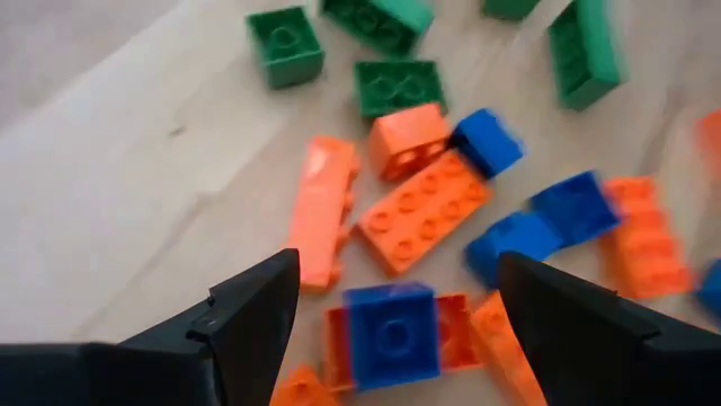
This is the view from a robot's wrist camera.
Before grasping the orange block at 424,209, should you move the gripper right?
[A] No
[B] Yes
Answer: B
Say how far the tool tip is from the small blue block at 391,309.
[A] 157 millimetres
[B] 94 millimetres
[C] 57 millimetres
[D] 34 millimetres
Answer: D
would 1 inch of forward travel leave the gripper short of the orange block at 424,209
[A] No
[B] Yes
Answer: B
